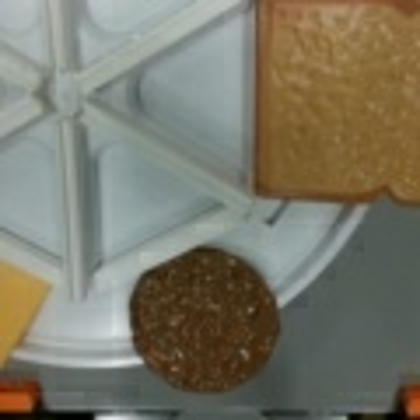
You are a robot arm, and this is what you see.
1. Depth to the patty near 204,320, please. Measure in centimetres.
Roughly 25.4 centimetres from the viewpoint.
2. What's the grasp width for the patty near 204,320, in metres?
0.070 metres or so.
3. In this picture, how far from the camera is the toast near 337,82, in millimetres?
It's 203 millimetres away.
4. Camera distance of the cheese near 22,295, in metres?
I'd estimate 0.253 metres.
